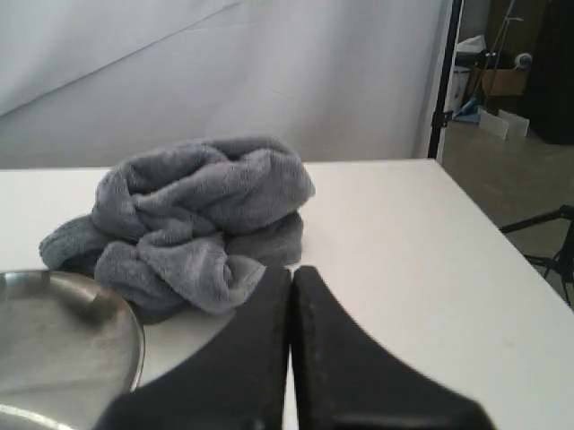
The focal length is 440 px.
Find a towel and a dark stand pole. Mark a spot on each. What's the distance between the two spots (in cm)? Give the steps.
Towel: at (188, 221), depth ≈ 41.4 cm
Dark stand pole: at (441, 118), depth ≈ 110.9 cm
Offset across the image ≈ 52.6 cm
Depth offset = 110.9 - 41.4 = 69.5 cm
Total distance = sqrt(offset across the image^2 + depth offset^2) = sqrt(52.6^2 + 69.5^2) = 87.2 cm
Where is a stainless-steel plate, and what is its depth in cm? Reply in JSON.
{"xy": [73, 336], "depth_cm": 37.1}
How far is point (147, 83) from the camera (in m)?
1.062
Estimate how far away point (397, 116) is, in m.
1.165
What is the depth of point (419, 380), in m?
0.064
